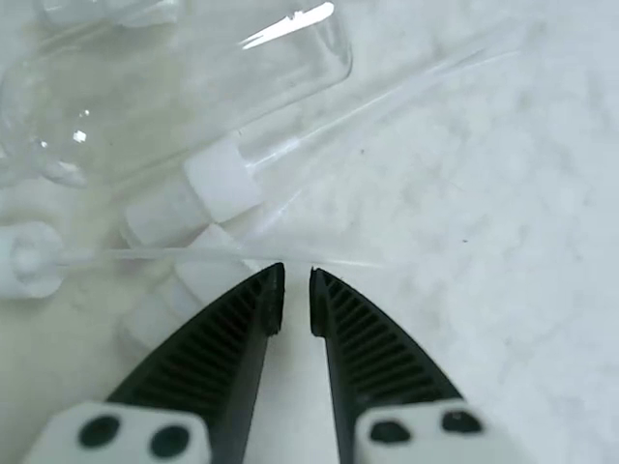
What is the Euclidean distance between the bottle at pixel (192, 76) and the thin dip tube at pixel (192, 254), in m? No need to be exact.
Somewhere around 0.06 m.
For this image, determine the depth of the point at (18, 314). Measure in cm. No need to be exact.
The depth is 15 cm.
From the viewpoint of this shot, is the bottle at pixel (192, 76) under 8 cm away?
No.
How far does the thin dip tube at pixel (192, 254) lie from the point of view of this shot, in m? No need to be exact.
It's 0.14 m away.
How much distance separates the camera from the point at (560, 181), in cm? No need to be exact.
Depth: 15 cm.
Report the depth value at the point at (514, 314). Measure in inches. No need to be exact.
6 in, roughly.
